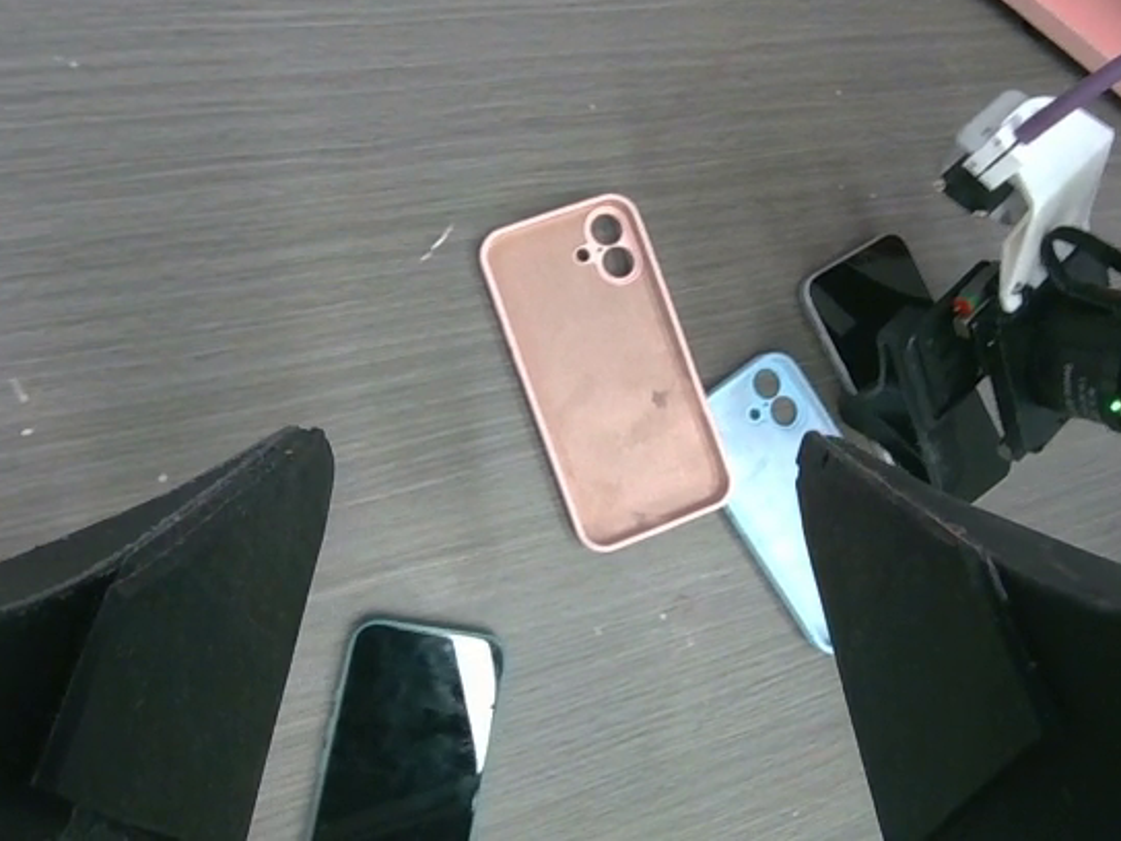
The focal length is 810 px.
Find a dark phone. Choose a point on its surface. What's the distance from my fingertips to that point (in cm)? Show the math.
Where the fingertips would meet: pixel (562, 450), depth ≈ 14.9 cm
Dark phone: pixel (417, 708), depth ≈ 35.4 cm
Ahead = object depth - fingertip depth = 35.4 - 14.9 = 20.5 cm
Right of the fingertips ≈ -6.9 cm
Down from the fingertips ≈ 13.9 cm
Straight-line distance = √(ahead² + right² + down²) = √(20.5² + (-6.9)² + 13.9²) = 25.7 cm
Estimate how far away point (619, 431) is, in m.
0.41
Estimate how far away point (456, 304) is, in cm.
39.0
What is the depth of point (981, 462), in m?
0.39
